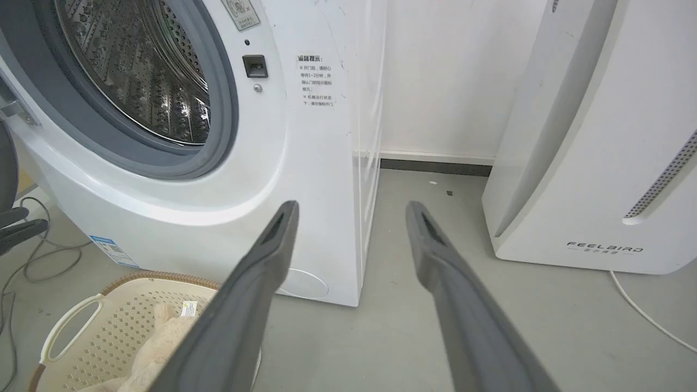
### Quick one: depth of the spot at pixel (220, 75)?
Around 11.2 inches.

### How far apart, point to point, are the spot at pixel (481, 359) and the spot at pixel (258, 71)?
Around 11.7 inches.

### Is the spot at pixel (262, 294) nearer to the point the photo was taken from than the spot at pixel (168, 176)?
Yes.

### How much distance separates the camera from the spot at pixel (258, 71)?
Around 10.9 inches.

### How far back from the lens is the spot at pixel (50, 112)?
Around 14.8 inches.

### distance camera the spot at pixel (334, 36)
Around 8.8 inches.

